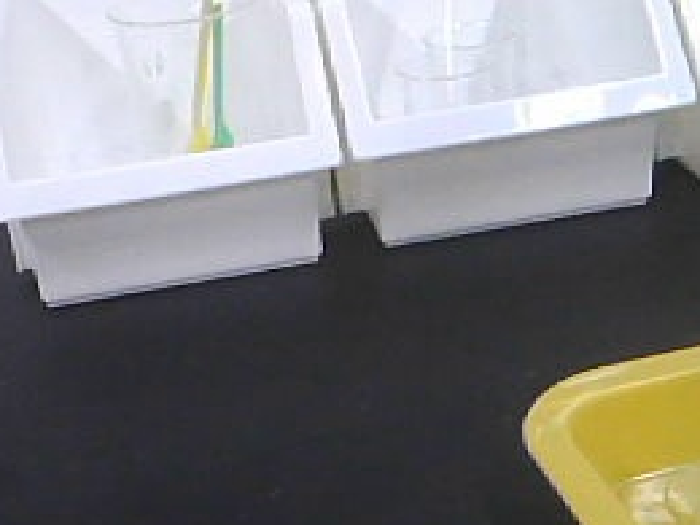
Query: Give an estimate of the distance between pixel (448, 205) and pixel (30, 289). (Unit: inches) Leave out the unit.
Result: 7.9
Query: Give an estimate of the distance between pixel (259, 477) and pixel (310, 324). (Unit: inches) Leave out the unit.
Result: 4.5
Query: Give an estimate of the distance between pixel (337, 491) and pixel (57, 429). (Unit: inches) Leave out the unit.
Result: 4.9
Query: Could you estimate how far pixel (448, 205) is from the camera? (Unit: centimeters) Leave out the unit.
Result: 61.5
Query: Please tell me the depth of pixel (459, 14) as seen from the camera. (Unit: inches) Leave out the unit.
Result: 31.0
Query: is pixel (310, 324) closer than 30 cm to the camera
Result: no
